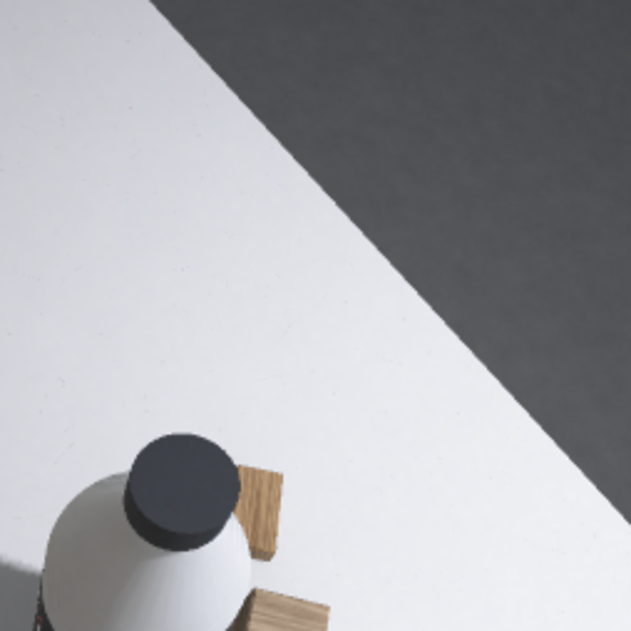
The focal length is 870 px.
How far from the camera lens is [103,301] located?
498 millimetres

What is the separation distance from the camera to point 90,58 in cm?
61.1

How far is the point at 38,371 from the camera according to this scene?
1.508 ft

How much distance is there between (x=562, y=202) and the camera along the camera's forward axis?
6.309ft

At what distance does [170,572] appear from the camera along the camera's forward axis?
0.802ft

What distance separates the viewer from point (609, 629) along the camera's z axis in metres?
0.47

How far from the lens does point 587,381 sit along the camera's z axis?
5.335 ft

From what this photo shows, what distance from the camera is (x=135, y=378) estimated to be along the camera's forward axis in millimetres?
475
